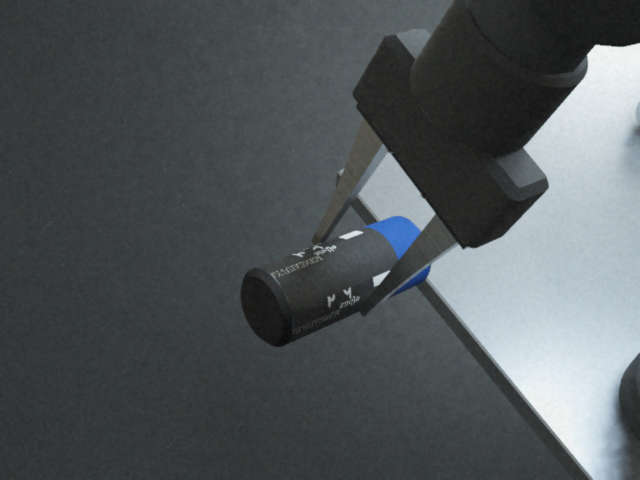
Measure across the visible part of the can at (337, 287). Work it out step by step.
Actual size ≈ 5.1 cm
Edges: (321, 243), (348, 315)
Size in pixels = √((348 − 321)² + (315 − 243)²) = 77 px
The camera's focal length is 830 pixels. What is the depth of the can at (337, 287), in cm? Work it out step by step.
Distance = focal length × actual size ÷ size in pixels = 830 × 5.1 ÷ 77 = 55.0 cm
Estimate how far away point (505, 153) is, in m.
0.417
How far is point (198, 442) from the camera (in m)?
1.414
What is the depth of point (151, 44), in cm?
191.0
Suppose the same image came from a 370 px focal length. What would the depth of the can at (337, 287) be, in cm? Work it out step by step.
Distance = focal length × actual size ÷ size in pixels = 370 × 5.1 ÷ 77 = 24.5 cm
